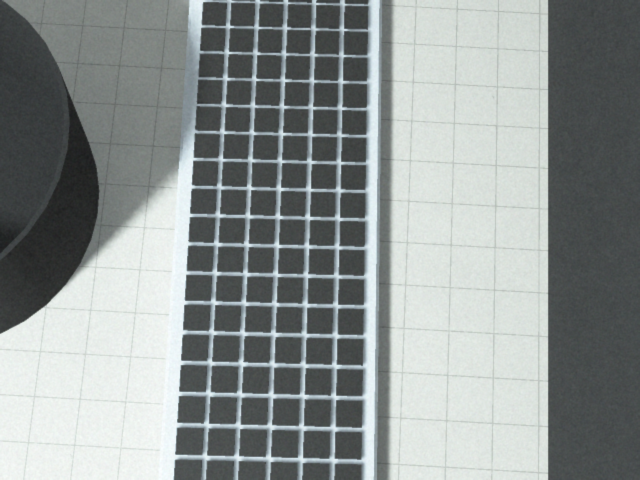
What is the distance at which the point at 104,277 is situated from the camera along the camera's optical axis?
75.5 cm

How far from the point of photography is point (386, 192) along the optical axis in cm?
77.4

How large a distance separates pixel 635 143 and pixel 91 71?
39.3cm

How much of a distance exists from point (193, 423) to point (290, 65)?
0.795 ft

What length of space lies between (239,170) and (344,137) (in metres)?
0.071

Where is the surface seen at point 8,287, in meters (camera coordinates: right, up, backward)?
(-0.179, -0.027, -0.680)

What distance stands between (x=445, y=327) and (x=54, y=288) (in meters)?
0.246

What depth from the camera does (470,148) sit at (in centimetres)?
78.3

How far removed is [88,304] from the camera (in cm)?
75.0

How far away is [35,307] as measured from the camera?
739 millimetres

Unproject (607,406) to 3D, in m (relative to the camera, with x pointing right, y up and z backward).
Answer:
(0.141, -0.081, -0.580)

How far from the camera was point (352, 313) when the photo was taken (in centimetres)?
73.2

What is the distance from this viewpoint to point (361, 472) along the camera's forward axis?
0.706 m

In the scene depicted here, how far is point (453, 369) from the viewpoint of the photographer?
739mm

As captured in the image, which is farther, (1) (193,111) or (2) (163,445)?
(1) (193,111)

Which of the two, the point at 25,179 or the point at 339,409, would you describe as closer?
the point at 339,409

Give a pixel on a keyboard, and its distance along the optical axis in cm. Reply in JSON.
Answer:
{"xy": [276, 245], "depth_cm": 74.8}
